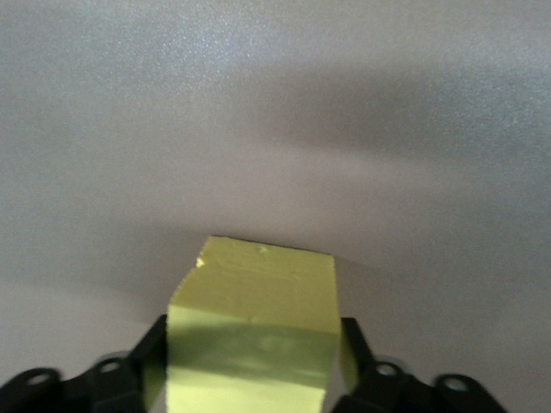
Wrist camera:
Between the yellow block @ (x=252, y=335) and pixel (x=434, y=358), the one that lies farther from the camera is pixel (x=434, y=358).
Comparing how far pixel (x=399, y=70) and pixel (x=493, y=405) are from the camera, the farther is pixel (x=399, y=70).
Along the camera's viewing axis, pixel (x=467, y=164) is 15.1 centimetres out.
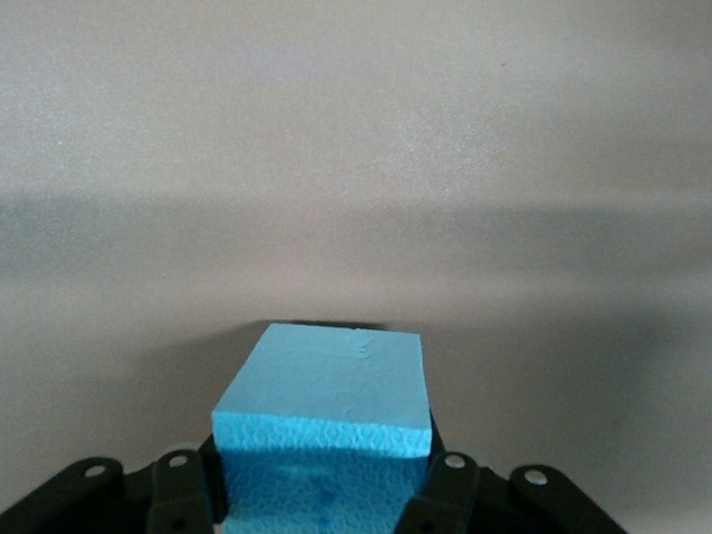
Between pixel (x=75, y=210) and the light blue block @ (x=328, y=406), the one that lies farther from the camera is pixel (x=75, y=210).
Comparing how far pixel (x=408, y=106) and pixel (x=256, y=377) are from the camera, the farther is pixel (x=408, y=106).
Along the camera's viewing axis, pixel (x=464, y=266) is 18.8 centimetres out.
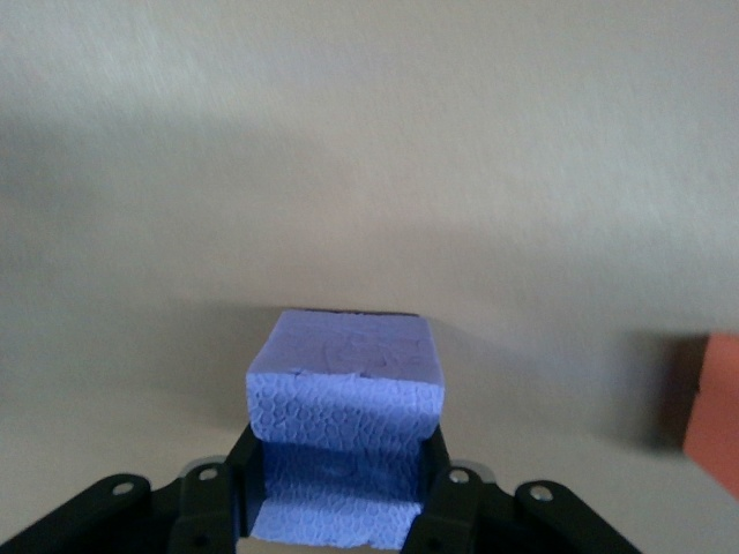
Between pixel (x=285, y=302) and the purple block @ (x=346, y=387), the one that lies farther from the camera is pixel (x=285, y=302).
Comparing how far pixel (x=155, y=423) and pixel (x=79, y=84) are from the camera, the farther is pixel (x=155, y=423).
Along the camera's viewing axis, pixel (x=382, y=328) is 17.0 centimetres out.
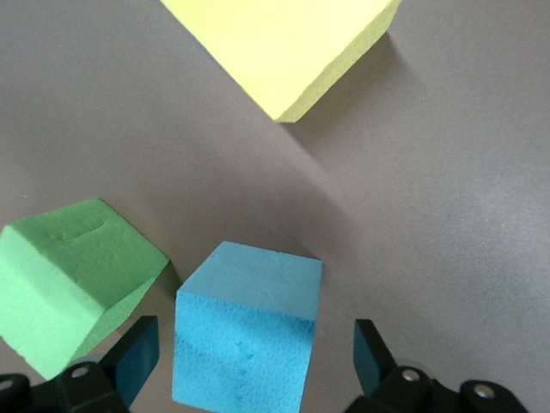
Comparing how far pixel (x=459, y=243) and pixel (x=203, y=316) are from the camera, the farther is pixel (x=459, y=243).
Along the camera's viewing axis, the green cube @ (x=74, y=280) is 15.0 centimetres out.
